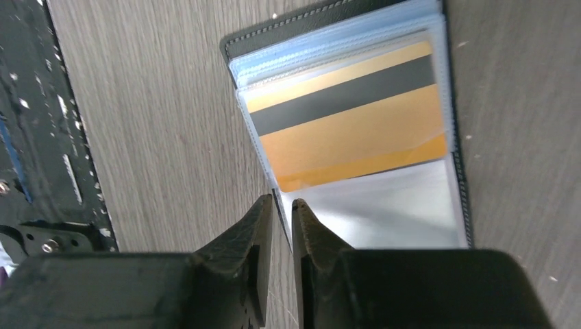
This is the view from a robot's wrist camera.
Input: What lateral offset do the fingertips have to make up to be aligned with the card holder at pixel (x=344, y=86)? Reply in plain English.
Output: To line the gripper up with the card holder at pixel (x=344, y=86), it needs to move 29 millimeters to the right.
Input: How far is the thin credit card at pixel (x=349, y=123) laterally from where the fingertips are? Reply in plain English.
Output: The lateral offset of the thin credit card at pixel (x=349, y=123) from the gripper fingertips is 33 millimeters to the right.
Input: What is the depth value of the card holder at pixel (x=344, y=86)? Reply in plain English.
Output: The distance between the lens and the card holder at pixel (x=344, y=86) is 135 millimeters.
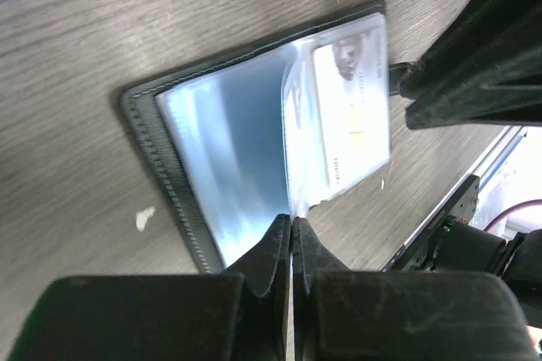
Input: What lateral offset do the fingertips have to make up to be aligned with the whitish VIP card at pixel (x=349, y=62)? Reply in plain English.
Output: To line the gripper up with the whitish VIP card at pixel (x=349, y=62), it needs to move 32 millimeters to the right.
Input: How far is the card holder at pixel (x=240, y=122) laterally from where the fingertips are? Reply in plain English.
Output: The lateral offset of the card holder from the gripper fingertips is 22 millimeters to the left.
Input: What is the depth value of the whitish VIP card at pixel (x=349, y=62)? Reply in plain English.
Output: The distance between the lens and the whitish VIP card at pixel (x=349, y=62) is 178 millimeters.
